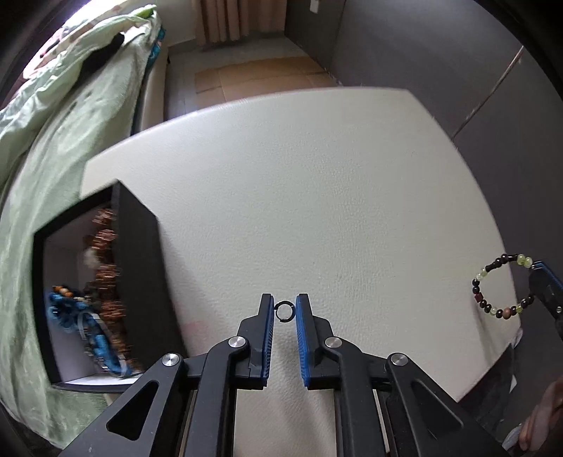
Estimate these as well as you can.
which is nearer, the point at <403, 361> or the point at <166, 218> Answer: point at <403, 361>
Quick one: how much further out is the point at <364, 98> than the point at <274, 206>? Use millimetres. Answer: 43
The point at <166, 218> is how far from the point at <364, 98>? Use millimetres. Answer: 246
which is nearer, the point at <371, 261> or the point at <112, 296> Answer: point at <112, 296>
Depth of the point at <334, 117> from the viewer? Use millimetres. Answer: 187
